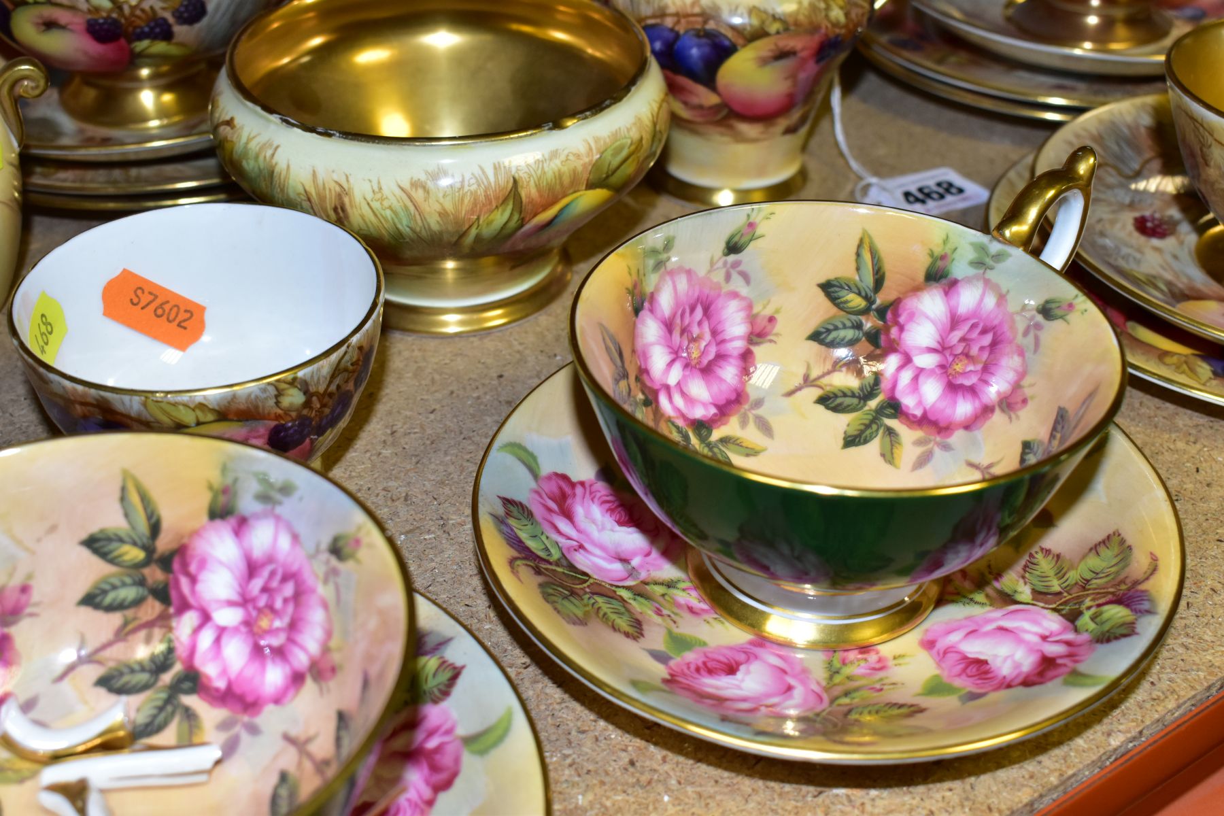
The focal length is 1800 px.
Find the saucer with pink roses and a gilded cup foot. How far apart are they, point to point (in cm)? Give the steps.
Saucer with pink roses: pixel (825, 699), depth ≈ 33.7 cm
Gilded cup foot: pixel (813, 609), depth ≈ 35.4 cm
Offset across the image ≈ 1.5 cm
Depth offset = 35.4 - 33.7 = 1.7 cm
Straight-line distance = sqrt(offset across the image^2 + depth offset^2) = sqrt(1.5^2 + 1.7^2) = 2.3 cm
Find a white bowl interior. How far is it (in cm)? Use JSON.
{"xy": [213, 268], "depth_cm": 42.9}
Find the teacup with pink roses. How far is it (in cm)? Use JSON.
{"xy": [844, 398], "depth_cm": 40.4}
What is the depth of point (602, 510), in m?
0.38
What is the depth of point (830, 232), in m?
0.39
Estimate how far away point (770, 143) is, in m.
0.51
